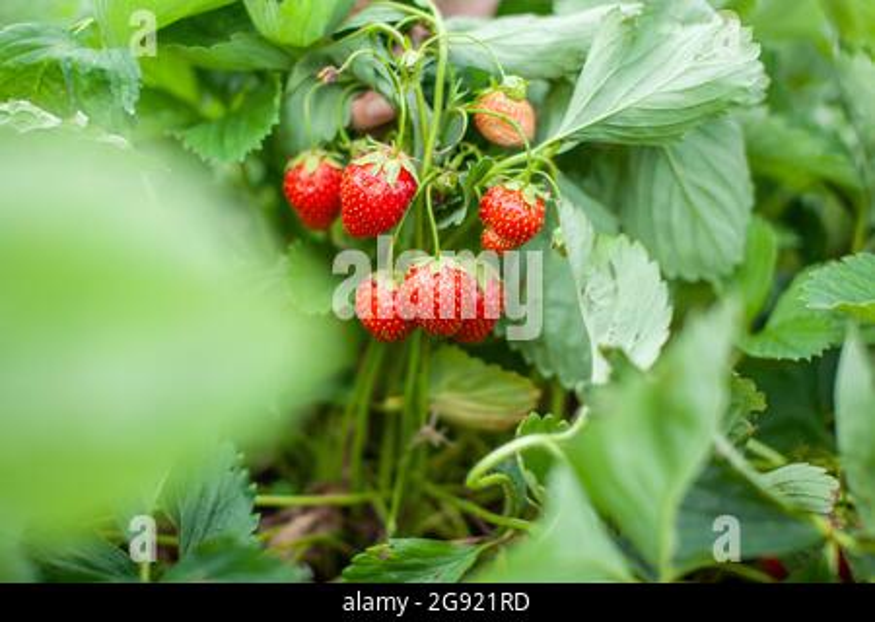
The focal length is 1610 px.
the ripe red strawberry at (376, 193) width: 28 millimetres
the ripe red strawberry at (376, 193) camera range: 638 millimetres
the green leaf at (658, 436) depth estimate: 495 millimetres
the ripe red strawberry at (376, 193)–the strawberry calyx at (387, 164) distance: 13 millimetres
